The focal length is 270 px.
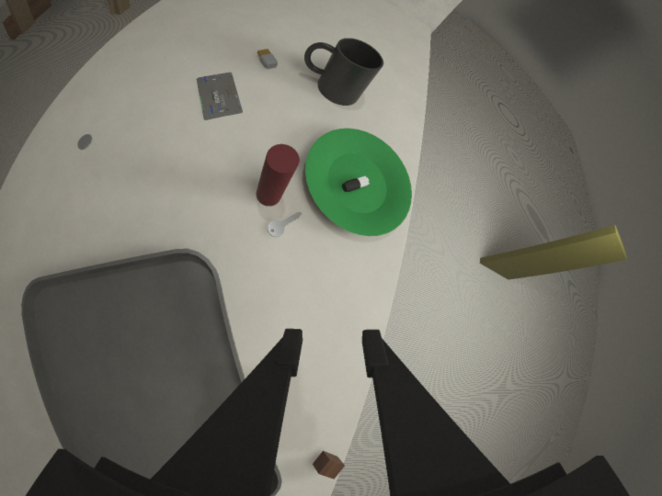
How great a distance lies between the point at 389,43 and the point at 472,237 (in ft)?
4.09

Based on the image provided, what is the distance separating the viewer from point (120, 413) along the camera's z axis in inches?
7.42

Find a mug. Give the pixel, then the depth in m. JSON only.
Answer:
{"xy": [343, 73], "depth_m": 0.308}

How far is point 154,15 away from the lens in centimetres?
28.0

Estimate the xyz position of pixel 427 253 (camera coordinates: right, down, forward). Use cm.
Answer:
(47.7, 3.0, 126.0)

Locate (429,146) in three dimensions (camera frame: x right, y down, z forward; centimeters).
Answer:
(59.0, -60.7, 143.3)

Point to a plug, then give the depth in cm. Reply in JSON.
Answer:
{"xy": [355, 184], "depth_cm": 33.0}

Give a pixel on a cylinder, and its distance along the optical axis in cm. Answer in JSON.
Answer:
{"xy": [277, 174], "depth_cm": 22.3}

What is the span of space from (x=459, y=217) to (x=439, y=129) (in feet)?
2.00

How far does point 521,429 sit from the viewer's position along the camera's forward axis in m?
1.38

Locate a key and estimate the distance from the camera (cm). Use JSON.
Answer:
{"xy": [280, 225], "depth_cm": 30.0}

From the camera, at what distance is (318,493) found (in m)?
0.25

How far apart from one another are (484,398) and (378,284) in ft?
5.07

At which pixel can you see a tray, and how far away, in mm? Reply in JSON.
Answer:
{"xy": [131, 355], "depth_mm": 211}

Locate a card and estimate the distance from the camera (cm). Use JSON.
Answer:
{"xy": [218, 95], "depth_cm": 30.2}

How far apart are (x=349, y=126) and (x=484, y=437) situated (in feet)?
6.30

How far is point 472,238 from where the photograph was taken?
1.42m

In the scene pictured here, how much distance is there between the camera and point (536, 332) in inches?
61.82

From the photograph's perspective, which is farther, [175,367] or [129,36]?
[129,36]

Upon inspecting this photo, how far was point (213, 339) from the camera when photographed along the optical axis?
9.83 inches

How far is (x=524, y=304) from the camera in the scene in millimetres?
1541

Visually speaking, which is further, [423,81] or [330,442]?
[423,81]

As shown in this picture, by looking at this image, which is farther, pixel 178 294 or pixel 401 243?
pixel 401 243
